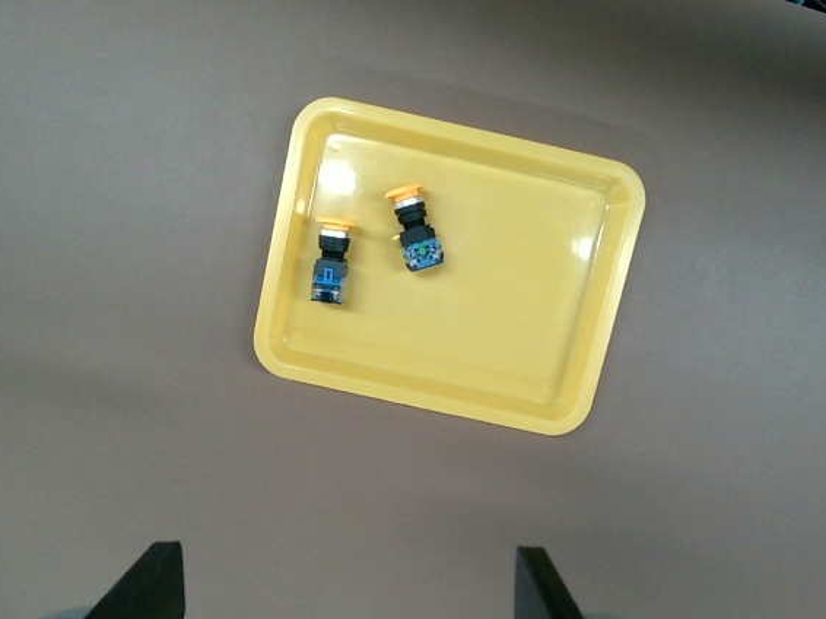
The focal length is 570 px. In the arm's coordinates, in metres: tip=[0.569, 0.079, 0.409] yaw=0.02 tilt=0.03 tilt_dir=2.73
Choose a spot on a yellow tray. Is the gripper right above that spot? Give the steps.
Yellow tray: at (493, 335)
Spot straight below the gripper: (387, 369)
Gap right in the picture ≈ 0.108 m
Gap up in the picture ≈ 0.034 m
Picture right, in the arm's axes = (cos(yaw), sin(yaw)) = (cos(0.02), sin(0.02)) = (1.000, 0.020)
Picture up, in the arm's axes = (-sin(yaw), cos(yaw)) = (-0.020, 1.000)
Move = gap right * picture right + gap up * picture up = 0.108 * (1.000, 0.020) + 0.034 * (-0.020, 1.000) = (0.107, 0.036) m
New position = tip + move = (0.569, 0.079) + (0.107, 0.036) = (0.676, 0.115) m
Distance to move = sqrt(0.107^2 + 0.036^2) = 0.113 m
Lined up (within 0.02 m)? 0.113 >= 0.02, so no
